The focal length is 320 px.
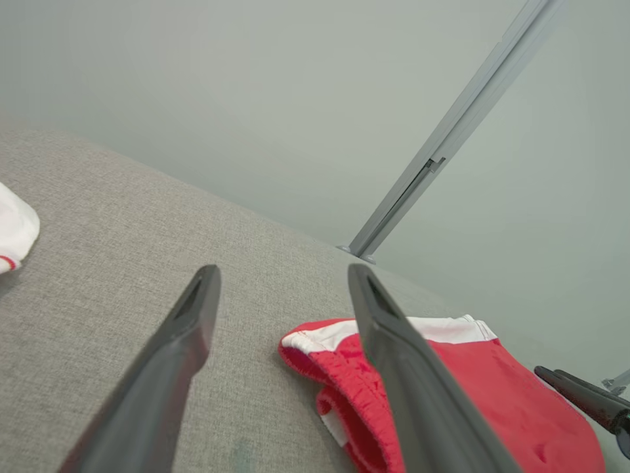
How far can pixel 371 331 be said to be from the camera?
3.20 inches

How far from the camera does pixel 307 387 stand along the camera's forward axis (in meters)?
0.20

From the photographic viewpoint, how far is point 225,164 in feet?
2.06

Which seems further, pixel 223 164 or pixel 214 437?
pixel 223 164

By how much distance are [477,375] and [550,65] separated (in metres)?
0.56

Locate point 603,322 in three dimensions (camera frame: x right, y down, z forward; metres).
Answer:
(0.806, 0.239, 0.913)

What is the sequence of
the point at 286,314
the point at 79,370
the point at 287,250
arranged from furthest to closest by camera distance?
the point at 287,250 → the point at 286,314 → the point at 79,370

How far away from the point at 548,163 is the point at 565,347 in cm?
61.4

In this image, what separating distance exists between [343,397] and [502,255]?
74.3cm

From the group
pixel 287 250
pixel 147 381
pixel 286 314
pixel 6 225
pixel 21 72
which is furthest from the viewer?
pixel 21 72

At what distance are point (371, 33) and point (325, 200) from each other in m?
0.30

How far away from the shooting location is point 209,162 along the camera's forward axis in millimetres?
626

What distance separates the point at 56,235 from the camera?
19.7 centimetres

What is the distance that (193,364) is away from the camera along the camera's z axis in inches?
2.97

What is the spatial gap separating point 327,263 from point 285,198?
1.124 ft

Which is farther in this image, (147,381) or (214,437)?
(214,437)

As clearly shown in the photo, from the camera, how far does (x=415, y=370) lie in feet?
0.22

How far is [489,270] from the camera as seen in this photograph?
811mm

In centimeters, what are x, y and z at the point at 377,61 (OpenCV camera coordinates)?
(10.4, -29.3, 55.8)

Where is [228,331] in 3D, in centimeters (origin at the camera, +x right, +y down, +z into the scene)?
(-5.7, 6.2, 20.6)

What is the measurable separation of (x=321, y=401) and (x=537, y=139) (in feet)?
2.27

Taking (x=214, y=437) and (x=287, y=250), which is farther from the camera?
(x=287, y=250)

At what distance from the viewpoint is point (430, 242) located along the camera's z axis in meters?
0.76
